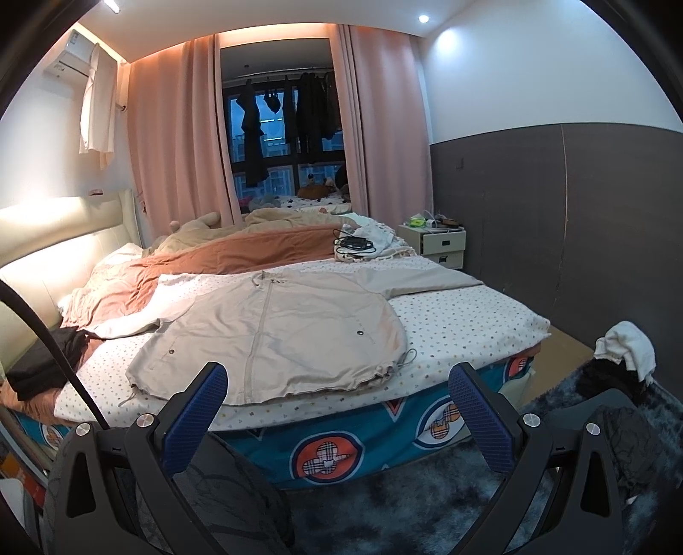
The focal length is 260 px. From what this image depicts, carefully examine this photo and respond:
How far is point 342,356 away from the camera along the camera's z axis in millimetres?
446

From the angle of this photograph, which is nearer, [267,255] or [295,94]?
[267,255]

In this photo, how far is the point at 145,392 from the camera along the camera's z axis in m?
0.349

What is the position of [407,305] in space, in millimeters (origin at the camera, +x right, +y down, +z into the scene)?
(172, 31, 629)

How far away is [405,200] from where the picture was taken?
2.004m

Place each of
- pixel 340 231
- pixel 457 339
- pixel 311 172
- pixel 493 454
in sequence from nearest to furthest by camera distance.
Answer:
pixel 493 454 < pixel 457 339 < pixel 340 231 < pixel 311 172

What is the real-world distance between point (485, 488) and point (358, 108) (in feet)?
7.403

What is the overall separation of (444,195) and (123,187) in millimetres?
2660

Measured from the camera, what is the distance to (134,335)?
59.0 centimetres

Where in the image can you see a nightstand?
[439, 243]

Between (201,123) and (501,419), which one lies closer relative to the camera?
(501,419)

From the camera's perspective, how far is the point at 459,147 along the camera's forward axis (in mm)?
1670

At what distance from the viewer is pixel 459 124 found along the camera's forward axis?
1.599 m

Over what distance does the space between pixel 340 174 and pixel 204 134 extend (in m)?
1.349

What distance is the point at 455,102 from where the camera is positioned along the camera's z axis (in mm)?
1546

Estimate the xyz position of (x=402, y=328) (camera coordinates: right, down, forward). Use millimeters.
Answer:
(126, 69, 495)

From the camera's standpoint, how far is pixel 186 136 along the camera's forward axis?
151.9 centimetres

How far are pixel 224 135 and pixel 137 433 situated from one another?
6.727ft
